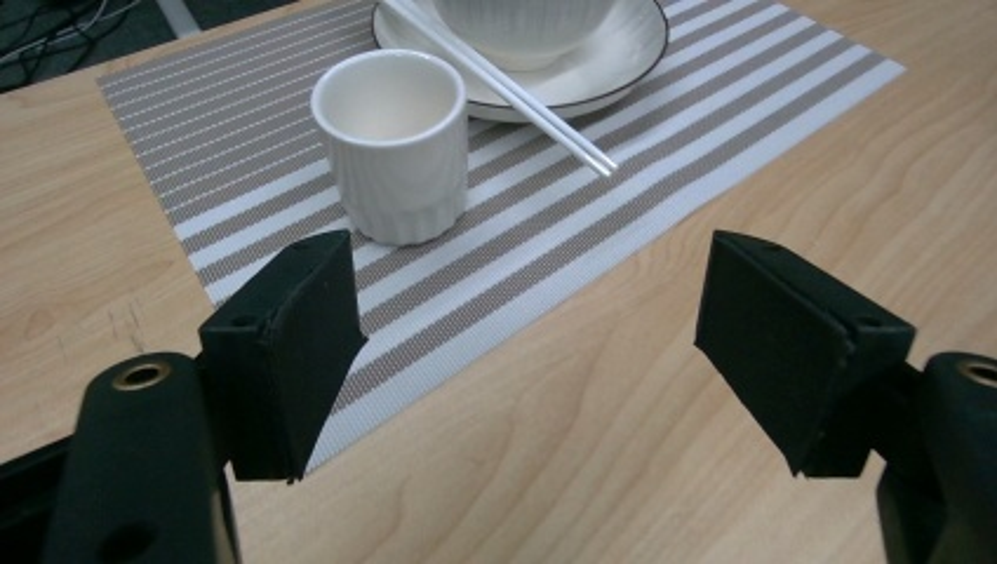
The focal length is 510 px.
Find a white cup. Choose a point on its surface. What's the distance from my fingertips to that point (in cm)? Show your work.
Where the fingertips would meet: at (521, 260), depth ~ 10.8 cm
White cup: at (389, 99), depth ~ 24.7 cm
Forward = object depth - fingertip depth = 24.7 - 10.8 = 13.9 cm
Right of the fingertips ~ -5.8 cm
Down from the fingertips ~ -8.4 cm
Total distance = sqrt(forward**2 + right**2 + down**2) = sqrt(13.9**2 + (-5.8)**2 + (-8.4)**2) = 17.2 cm
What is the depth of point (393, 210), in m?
0.23
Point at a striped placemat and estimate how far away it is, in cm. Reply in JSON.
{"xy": [760, 76], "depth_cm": 34.4}
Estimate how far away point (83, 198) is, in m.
0.27
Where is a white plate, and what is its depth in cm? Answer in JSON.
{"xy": [593, 76], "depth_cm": 32.3}
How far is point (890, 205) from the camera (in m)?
0.28
